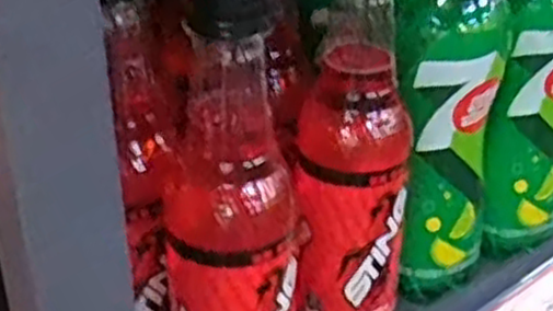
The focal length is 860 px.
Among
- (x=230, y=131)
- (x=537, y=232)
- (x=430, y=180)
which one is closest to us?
(x=230, y=131)

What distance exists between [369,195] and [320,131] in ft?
0.122

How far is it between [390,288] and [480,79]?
0.114 metres

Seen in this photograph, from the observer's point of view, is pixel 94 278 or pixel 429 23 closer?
pixel 94 278

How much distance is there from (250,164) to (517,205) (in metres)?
0.218

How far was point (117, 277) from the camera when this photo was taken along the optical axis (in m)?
0.275

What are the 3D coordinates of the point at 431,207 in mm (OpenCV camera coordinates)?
(83, 28, 451)

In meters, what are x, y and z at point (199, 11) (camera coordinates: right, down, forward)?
(-0.027, -0.051, 0.308)

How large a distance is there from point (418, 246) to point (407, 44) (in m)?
0.117

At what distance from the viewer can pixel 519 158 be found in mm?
482

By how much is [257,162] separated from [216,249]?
0.038m

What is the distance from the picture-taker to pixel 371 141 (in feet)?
1.279

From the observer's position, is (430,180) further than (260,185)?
Yes

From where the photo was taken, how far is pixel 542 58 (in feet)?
1.481

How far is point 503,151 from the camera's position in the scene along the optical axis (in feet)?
1.585

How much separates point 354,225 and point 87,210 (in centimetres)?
17.1

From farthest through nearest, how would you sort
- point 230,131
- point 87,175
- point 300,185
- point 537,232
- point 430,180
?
point 537,232
point 430,180
point 300,185
point 230,131
point 87,175

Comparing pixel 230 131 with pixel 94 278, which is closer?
pixel 94 278

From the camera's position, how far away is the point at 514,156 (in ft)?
1.581

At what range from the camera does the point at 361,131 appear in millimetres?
388

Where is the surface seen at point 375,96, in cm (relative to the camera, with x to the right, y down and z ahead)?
(4.5, -2.7, 38.5)

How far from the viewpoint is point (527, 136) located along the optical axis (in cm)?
47.6

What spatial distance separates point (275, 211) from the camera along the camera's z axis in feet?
1.134
